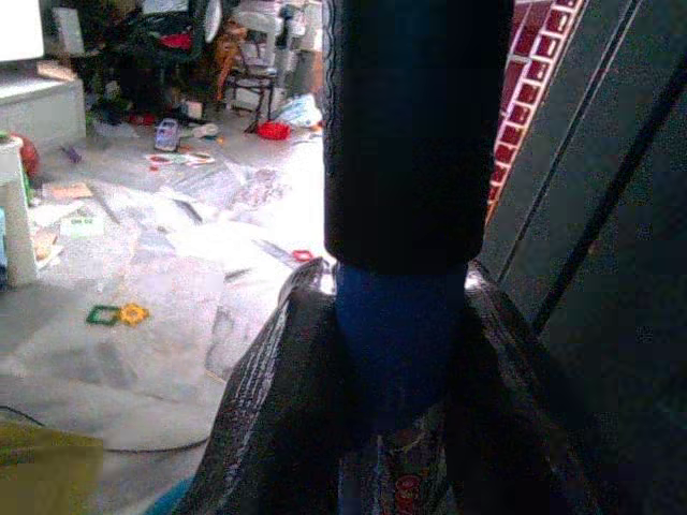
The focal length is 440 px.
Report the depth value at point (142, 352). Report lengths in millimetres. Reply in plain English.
The depth of point (142, 352) is 1044mm.
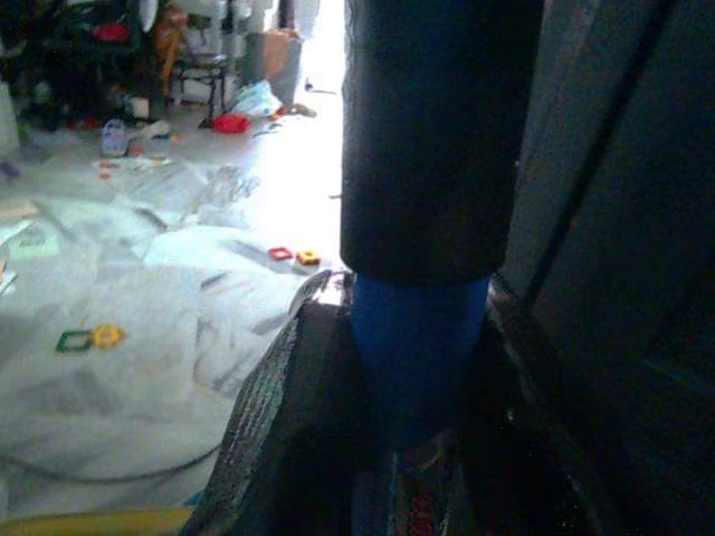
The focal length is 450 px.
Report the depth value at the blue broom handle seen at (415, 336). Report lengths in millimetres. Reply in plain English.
The depth of the blue broom handle seen at (415, 336) is 64mm.
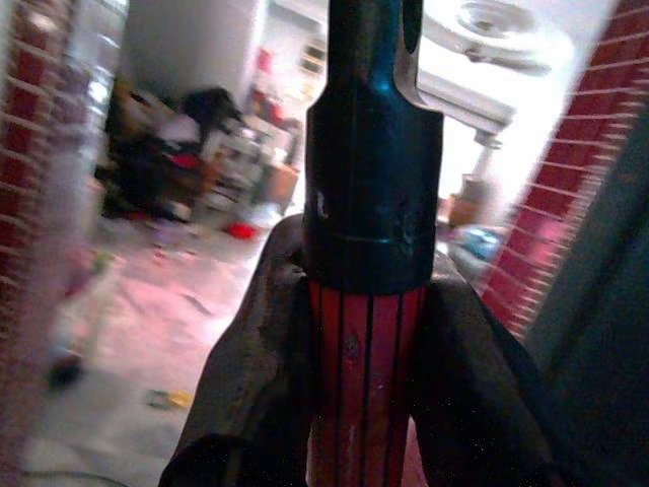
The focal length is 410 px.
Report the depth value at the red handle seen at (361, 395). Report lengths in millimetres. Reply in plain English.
The depth of the red handle seen at (361, 395) is 72mm.
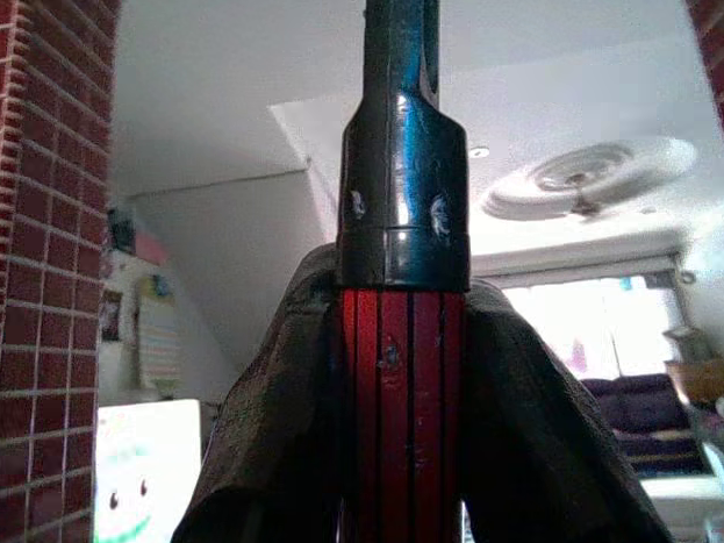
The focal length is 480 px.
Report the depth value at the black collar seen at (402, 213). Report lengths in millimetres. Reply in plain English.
The depth of the black collar seen at (402, 213) is 68mm.
